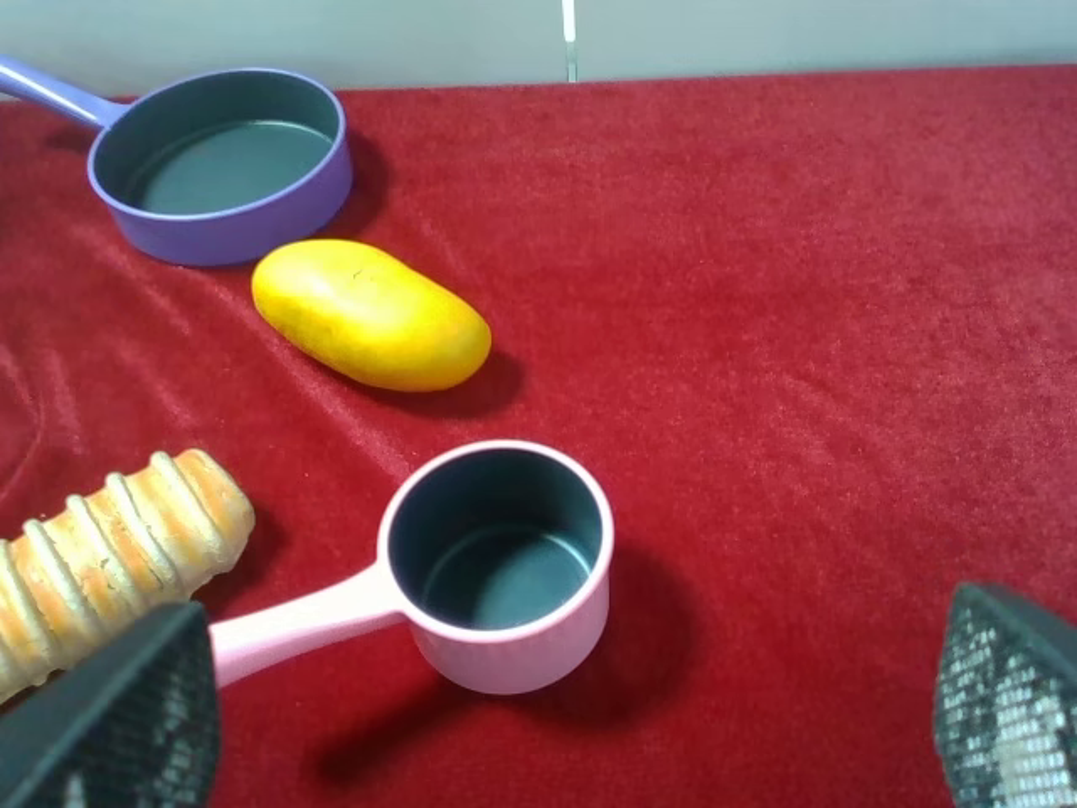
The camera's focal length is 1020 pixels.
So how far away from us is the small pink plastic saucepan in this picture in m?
0.431 metres
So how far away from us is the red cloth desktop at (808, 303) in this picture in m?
0.523 metres
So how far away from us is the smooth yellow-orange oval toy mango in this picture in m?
0.462 metres
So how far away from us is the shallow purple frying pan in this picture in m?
0.620 metres
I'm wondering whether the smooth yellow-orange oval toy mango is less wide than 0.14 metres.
yes
